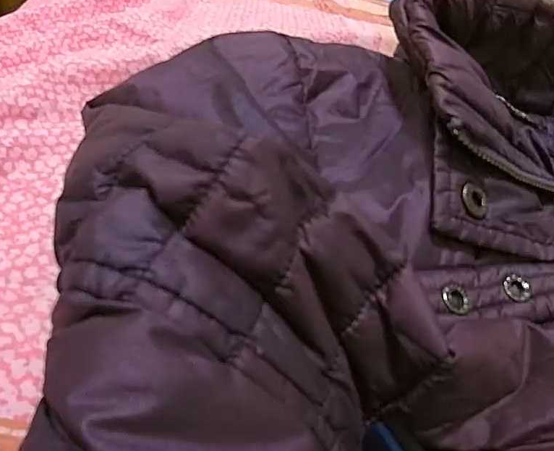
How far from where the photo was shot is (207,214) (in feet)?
0.309

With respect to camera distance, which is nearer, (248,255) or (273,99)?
(248,255)

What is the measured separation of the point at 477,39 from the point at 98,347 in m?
0.290

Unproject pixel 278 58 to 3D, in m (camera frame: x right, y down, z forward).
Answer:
(0.003, -0.070, 0.178)

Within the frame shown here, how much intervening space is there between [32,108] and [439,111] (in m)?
0.186

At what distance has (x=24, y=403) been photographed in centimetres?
10.4

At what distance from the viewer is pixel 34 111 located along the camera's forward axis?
0.192 m

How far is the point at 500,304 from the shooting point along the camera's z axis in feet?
0.488

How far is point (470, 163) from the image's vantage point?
0.172m

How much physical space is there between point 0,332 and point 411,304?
120 mm

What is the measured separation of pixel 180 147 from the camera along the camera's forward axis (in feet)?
0.329

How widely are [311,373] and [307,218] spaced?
0.115ft

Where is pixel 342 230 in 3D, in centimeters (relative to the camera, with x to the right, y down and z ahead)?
(1.5, 0.1, 10.2)

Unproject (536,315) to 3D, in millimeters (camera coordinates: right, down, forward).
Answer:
(101, 29, 148)

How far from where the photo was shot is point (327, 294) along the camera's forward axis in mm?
101

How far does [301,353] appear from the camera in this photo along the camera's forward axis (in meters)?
0.097

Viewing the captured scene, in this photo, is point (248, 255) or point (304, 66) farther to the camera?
point (304, 66)

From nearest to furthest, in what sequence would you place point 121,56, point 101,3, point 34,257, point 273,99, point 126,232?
point 126,232, point 34,257, point 273,99, point 121,56, point 101,3

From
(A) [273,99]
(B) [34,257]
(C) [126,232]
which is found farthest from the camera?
(A) [273,99]

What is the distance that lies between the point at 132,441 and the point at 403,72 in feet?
0.651

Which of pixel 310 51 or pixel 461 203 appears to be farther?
pixel 310 51

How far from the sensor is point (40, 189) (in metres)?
0.159

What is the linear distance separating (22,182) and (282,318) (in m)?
0.126
